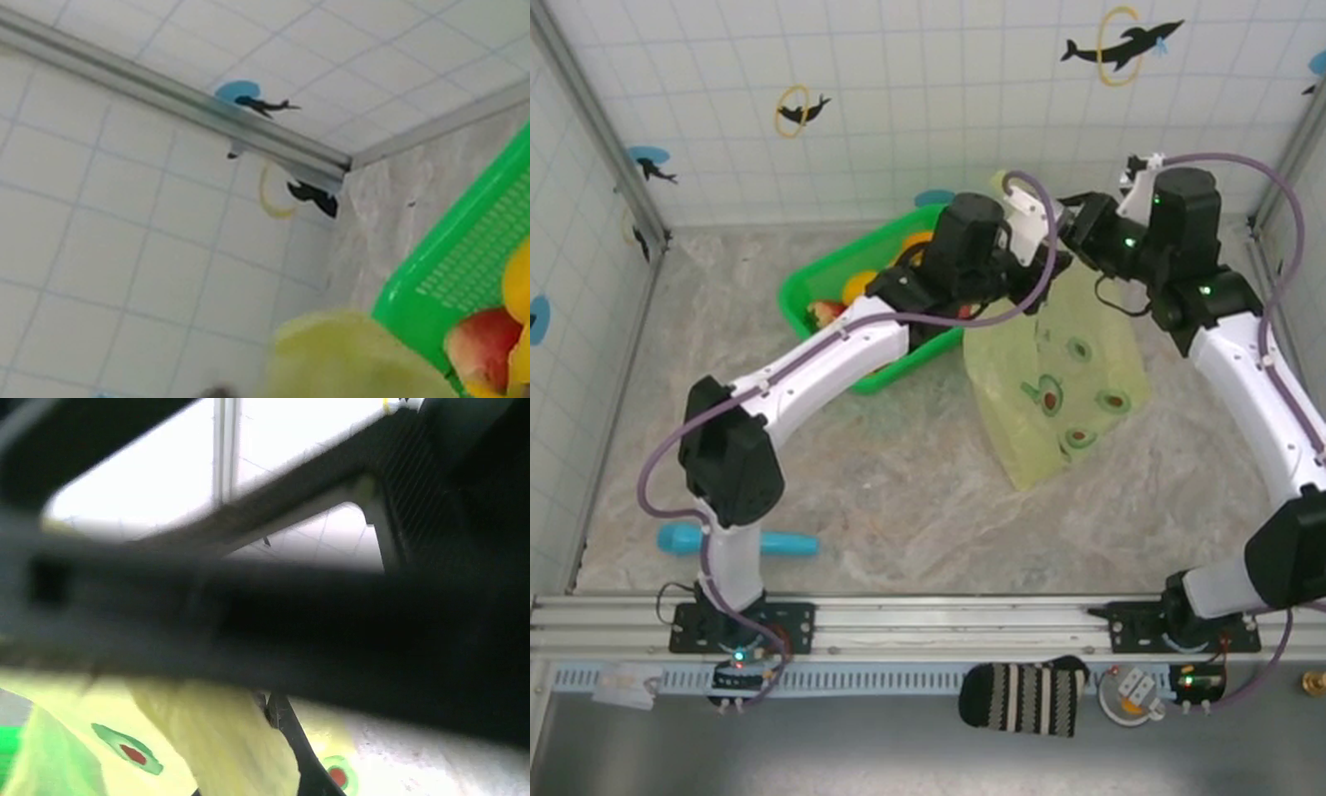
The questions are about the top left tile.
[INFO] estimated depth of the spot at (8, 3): 79.4 cm
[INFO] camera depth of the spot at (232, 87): 85.6 cm
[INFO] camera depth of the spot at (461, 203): 51.6 cm
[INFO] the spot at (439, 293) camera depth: 55.9 cm
